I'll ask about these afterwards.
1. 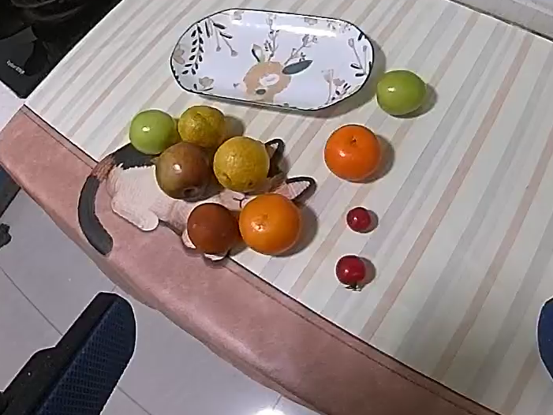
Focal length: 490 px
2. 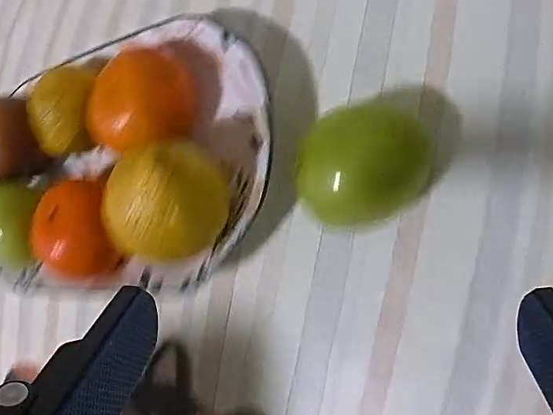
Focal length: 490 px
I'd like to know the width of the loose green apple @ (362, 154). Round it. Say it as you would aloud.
Six centimetres

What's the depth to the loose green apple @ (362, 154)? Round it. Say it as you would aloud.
Nineteen centimetres

